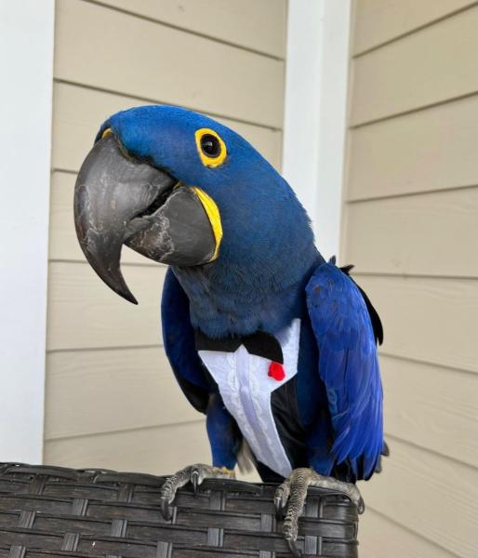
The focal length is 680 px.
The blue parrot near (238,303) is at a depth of 46.5 centimetres.
